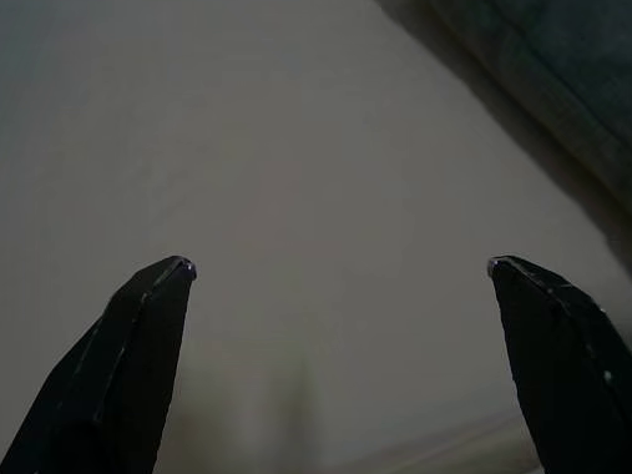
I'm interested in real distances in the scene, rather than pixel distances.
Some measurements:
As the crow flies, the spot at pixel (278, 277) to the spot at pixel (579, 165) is 238 mm.
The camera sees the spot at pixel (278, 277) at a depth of 356 mm.
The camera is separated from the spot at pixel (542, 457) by 87 mm.
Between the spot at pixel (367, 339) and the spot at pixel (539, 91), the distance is 209 mm.
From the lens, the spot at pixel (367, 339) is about 331 mm away.
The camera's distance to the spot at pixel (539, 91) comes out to 352 mm.
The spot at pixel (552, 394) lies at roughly 85 mm from the camera.
